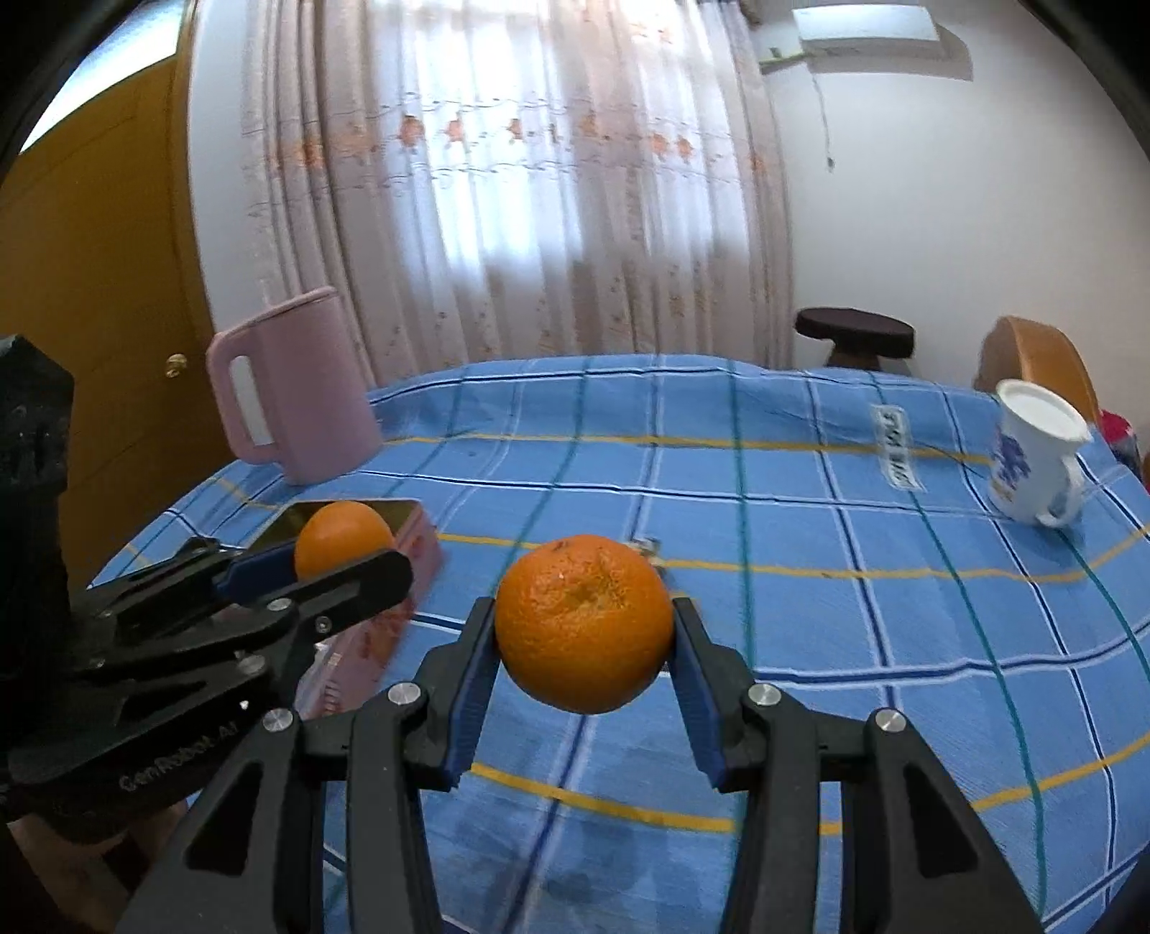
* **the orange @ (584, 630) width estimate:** 1.7 inches
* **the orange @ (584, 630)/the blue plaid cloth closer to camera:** The orange
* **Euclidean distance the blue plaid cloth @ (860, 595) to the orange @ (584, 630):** 8.4 inches
